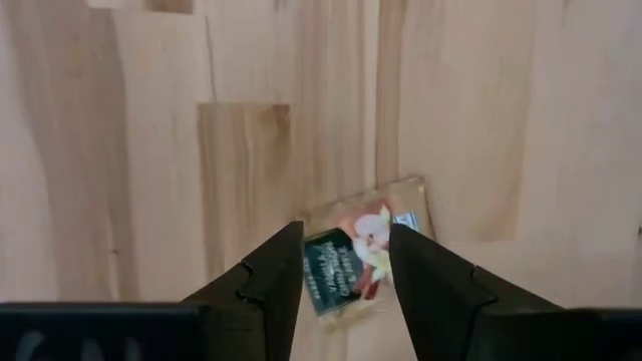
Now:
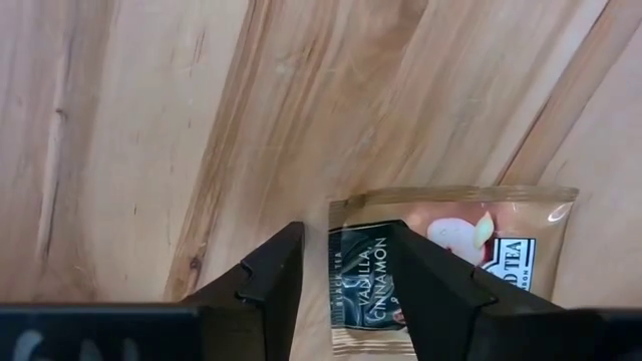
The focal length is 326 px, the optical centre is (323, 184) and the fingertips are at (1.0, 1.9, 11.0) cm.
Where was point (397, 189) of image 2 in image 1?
[323, 205]
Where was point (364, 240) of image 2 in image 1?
[317, 248]
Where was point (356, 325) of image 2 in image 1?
[332, 306]
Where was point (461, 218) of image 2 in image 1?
[370, 213]
